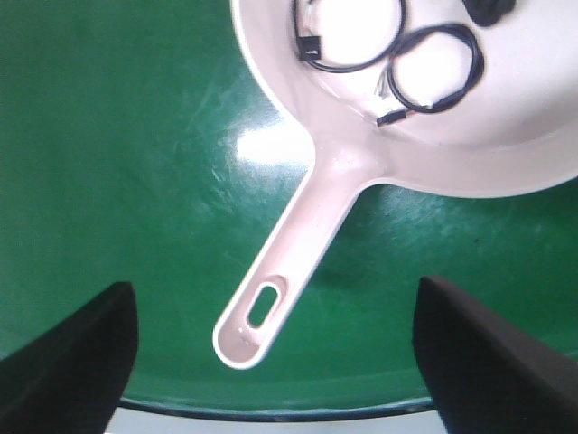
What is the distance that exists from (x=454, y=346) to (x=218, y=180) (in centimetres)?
25.4

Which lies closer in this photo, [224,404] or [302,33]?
[302,33]

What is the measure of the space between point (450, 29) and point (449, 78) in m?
0.027

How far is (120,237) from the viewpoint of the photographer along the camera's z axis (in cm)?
38.3

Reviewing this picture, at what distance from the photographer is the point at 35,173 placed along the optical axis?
0.404 metres

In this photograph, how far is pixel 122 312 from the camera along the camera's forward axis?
0.111m

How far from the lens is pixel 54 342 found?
88 mm

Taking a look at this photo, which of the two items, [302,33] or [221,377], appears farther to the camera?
[221,377]

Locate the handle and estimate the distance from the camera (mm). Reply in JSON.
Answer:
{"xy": [289, 272], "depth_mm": 242}

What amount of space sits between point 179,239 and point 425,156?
20.3cm

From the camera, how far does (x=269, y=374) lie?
1.169ft

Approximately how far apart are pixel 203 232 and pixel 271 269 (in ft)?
0.396

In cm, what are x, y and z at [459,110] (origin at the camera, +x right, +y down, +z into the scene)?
(10.8, -5.1, 26.1)

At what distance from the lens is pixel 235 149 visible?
32.5 centimetres

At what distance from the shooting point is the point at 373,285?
0.307 m

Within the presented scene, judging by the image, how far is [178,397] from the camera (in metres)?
0.394

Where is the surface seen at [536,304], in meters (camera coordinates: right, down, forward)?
(0.158, 0.064, 0.270)

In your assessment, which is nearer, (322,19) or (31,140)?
(322,19)
